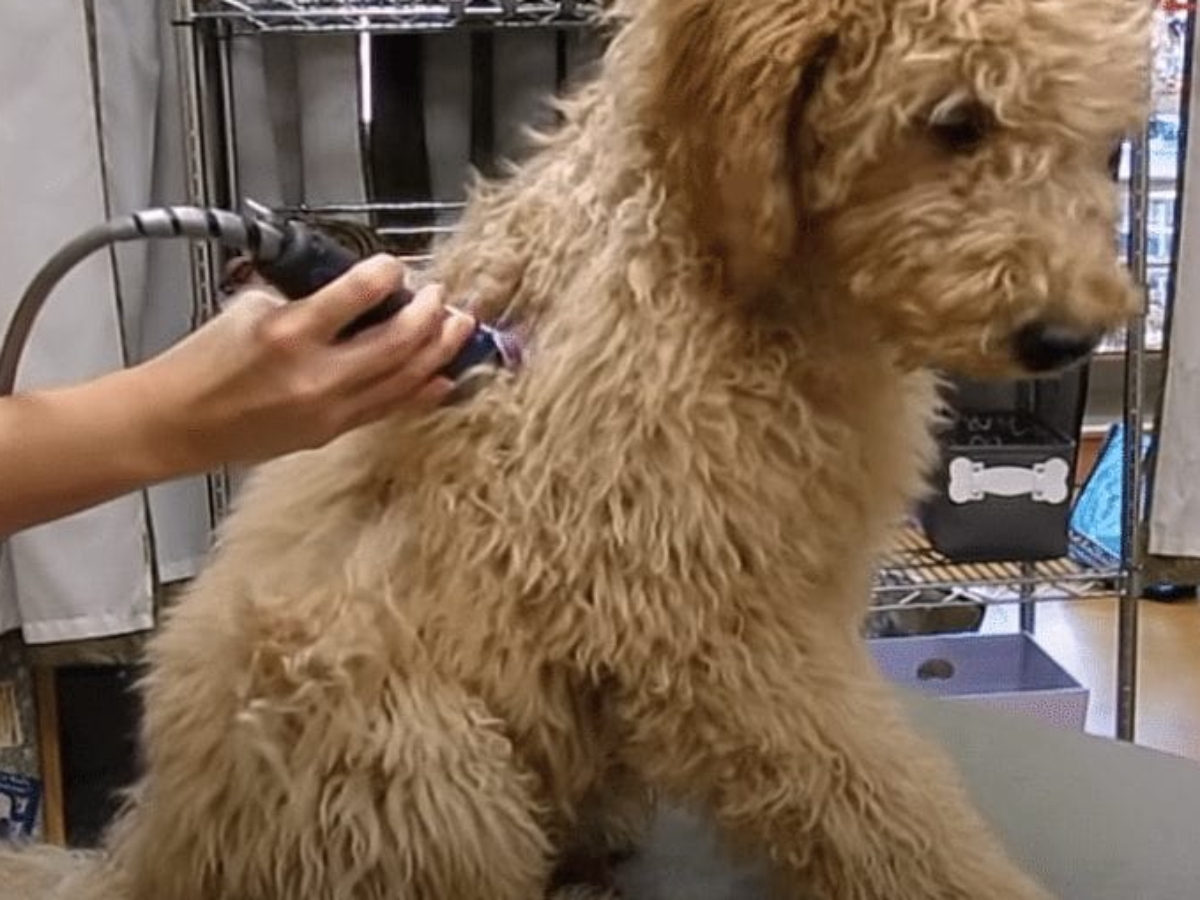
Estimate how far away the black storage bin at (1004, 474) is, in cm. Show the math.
Edge pixels: (1006, 380), (1006, 563)
Actual span ≈ 20.7 cm
Span in the image = 563 - 380 = 183 px
Focal length ≈ 1810 px
Depth = focal length × actual span / span in the image = 1810 × 20.7 / 183 = 204.7 cm
